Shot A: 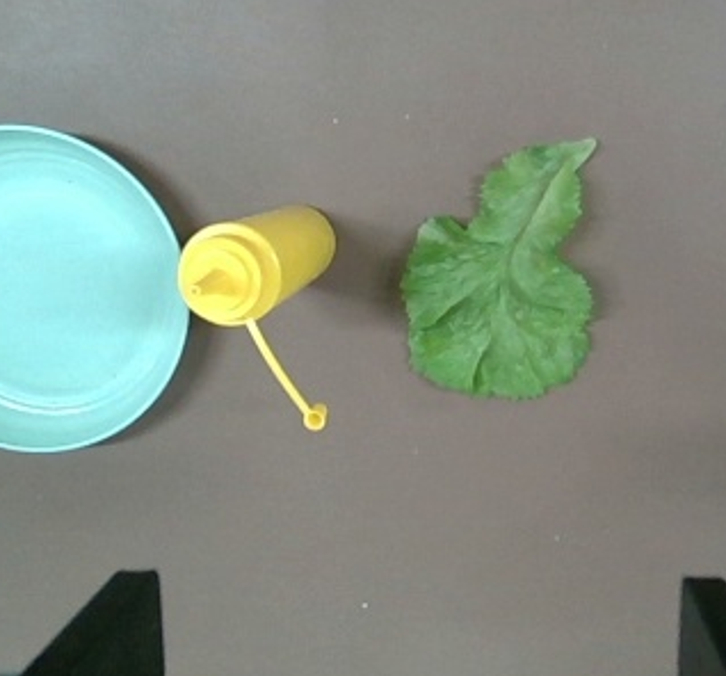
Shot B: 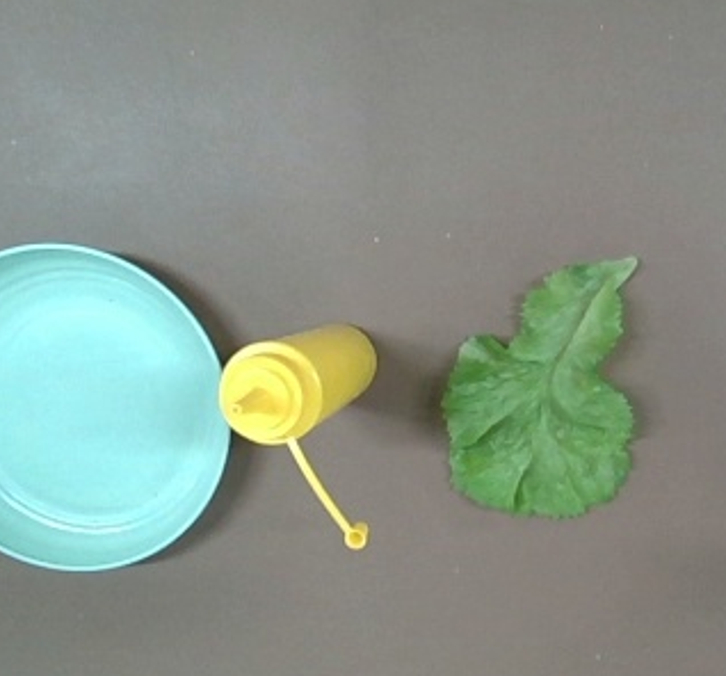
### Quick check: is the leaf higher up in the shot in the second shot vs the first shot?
No

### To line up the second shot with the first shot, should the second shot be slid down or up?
Up

